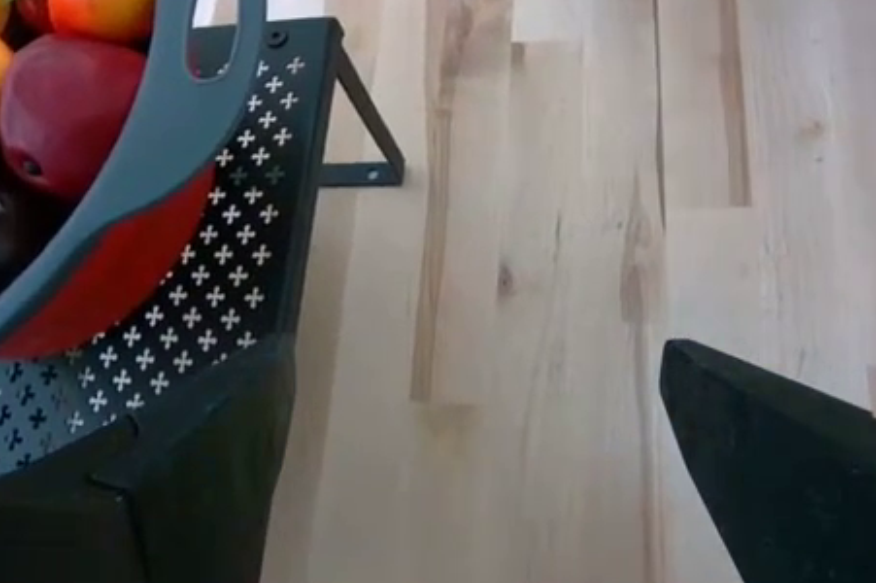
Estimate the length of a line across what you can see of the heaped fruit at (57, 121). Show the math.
Physical size ≈ 4.0 cm
Edges: (32, 184), (89, 41)
Apparent size = √((89 − 32)² + (184 − 41)²) = 154 px
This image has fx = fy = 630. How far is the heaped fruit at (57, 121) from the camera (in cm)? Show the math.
Depth = focal length × physical size ÷ apparent size = 630 × 4.0 ÷ 154 = 16.4 cm
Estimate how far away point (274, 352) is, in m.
0.098
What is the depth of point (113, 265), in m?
0.181
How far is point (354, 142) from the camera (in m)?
0.395
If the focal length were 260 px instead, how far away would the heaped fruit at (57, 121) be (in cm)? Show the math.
Depth = focal length × physical size ÷ apparent size = 260 × 4.0 ÷ 154 = 6.8 cm
